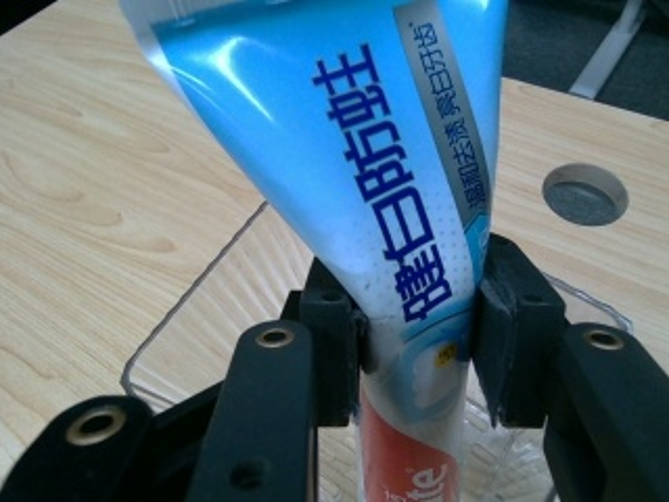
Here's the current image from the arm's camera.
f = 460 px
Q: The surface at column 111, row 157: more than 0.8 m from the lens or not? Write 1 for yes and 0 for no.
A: 0
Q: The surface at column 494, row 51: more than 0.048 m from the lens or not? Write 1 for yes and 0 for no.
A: 1
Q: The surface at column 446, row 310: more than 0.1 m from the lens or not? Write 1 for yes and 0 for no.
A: 0
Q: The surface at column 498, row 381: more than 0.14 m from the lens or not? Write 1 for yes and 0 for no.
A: 0
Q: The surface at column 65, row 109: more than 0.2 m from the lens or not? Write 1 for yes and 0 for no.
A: 1
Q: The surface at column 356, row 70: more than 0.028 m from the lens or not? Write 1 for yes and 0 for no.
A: 1
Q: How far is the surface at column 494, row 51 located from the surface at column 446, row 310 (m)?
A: About 0.046 m.
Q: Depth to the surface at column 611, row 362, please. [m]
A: The camera is 0.063 m from the surface at column 611, row 362.
